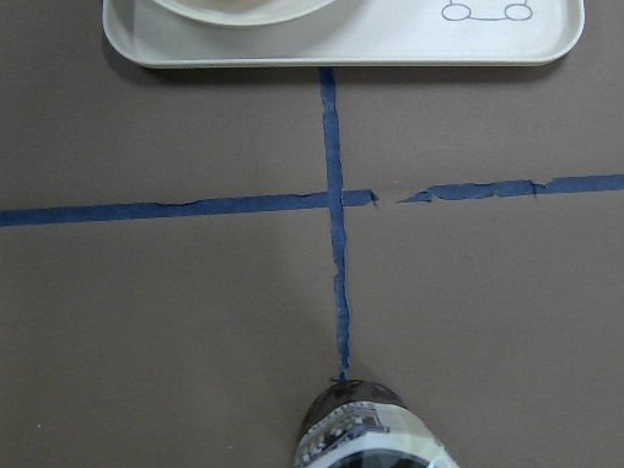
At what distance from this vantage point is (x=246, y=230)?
0.357 meters

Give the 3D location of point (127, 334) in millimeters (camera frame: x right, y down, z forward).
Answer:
(-112, 61, 350)

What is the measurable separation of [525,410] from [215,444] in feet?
0.608

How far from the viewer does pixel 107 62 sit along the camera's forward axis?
378 millimetres

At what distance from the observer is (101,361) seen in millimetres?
349

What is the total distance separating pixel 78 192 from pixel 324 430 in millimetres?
238

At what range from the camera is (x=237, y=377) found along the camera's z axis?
0.344 m

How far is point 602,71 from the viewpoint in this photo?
1.197 feet

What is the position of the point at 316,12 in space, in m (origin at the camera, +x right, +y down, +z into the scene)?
(0.003, -0.146, 0.375)

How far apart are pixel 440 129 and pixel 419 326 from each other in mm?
126

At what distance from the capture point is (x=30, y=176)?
1.206 feet

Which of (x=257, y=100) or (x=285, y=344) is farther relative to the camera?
(x=257, y=100)

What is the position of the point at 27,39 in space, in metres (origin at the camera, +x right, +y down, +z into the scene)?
(-0.186, -0.127, 0.383)

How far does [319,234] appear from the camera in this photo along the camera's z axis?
1.165 ft

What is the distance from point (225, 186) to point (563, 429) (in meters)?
0.254

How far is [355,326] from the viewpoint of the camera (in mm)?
346

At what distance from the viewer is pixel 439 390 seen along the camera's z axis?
33.8 cm

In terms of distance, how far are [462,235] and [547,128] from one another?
90 mm

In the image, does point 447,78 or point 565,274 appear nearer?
point 565,274

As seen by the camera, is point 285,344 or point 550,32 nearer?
point 285,344
